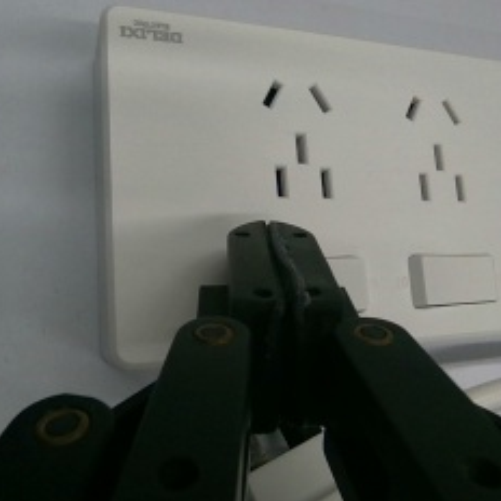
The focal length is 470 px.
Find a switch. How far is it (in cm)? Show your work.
Pixel: (452, 279)
Edge pixels: (450, 254), (455, 304)
Size in the image = sqrt((455 - 450)^2 + (304 - 254)^2) = 50 px
Physical size ≈ 1.4 cm
Distance = focal length * physical size / size in the image = 470 * 1.4 / 50 = 13.2 cm
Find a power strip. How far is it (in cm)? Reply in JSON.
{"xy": [484, 178], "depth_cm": 14.0}
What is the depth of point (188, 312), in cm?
10.7
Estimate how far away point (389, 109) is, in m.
0.133
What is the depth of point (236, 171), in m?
0.116
